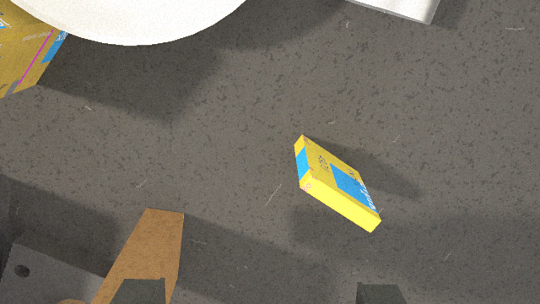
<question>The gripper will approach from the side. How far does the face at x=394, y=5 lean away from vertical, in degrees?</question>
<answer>89°</answer>
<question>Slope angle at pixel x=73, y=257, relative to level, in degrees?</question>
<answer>90°</answer>
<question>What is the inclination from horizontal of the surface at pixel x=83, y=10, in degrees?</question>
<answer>74°</answer>
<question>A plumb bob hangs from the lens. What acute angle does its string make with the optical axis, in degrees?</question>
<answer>21°</answer>
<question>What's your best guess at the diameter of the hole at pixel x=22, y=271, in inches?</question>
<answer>0.4 inches</answer>
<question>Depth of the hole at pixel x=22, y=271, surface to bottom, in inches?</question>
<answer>0.3 inches</answer>
